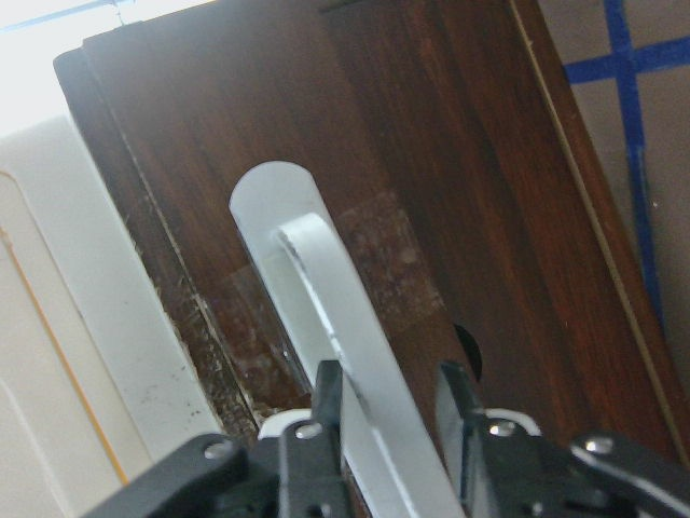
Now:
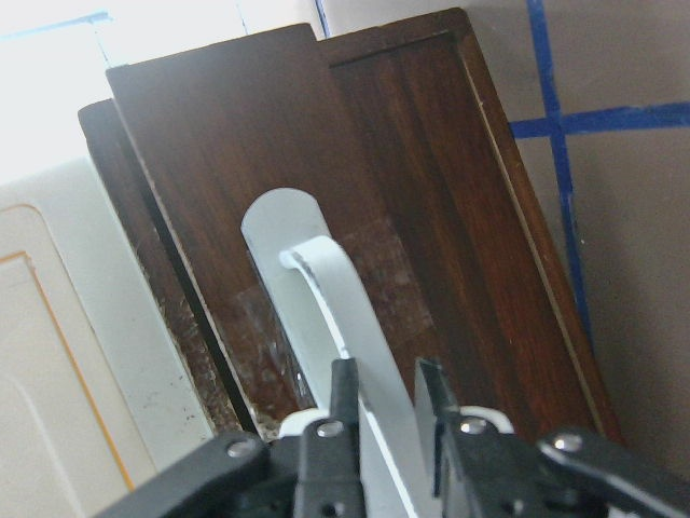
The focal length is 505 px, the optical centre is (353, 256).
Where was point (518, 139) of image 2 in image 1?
[574, 85]
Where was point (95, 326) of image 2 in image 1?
[83, 310]
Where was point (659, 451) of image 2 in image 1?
out of view
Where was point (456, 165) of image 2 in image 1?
[500, 117]
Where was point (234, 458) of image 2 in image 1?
on the gripper
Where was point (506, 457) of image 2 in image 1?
on the gripper
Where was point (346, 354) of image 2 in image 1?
moved
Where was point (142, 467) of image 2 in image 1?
[142, 470]
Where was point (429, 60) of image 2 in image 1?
out of view
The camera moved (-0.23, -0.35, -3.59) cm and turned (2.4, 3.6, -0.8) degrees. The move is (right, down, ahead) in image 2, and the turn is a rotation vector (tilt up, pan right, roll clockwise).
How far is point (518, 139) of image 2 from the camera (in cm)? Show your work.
Same point in image 1: (574, 85)
Lens distortion: small
With the camera's turn undone = (574, 85) rotated by (-2.4, -3.6, 0.8) degrees = (537, 115)
Shift in y = 115 - 139 = -24 px
Pixels from centre = 115 - 256 = -141 px
Depth = (focal length * move down - pixels from centre * move ahead) / shift = (505 * (-0.35) - (-141) * (-3.59)) / (-24) = (-176.75 - 506.19) / (-24) = -682.94 / (-24) = 28.5 cm
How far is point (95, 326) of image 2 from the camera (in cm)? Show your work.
Same point in image 1: (83, 310)
Lens distortion: small
With the camera's turn undone = (83, 310) rotated by (-2.4, -3.6, 0.8) degrees = (38, 330)
Shift in x = 38 - 95 = -57 px
Pixels from centre = 38 - 353 = -315 px
Depth = (focal length * move right - pixels from centre * move ahead) / shift = (505 * (-0.23) - (-315) * (-3.59)) / (-57) = (-116.15 - 1130.85) / (-57) = -1247 / (-57) = 21.9 cm
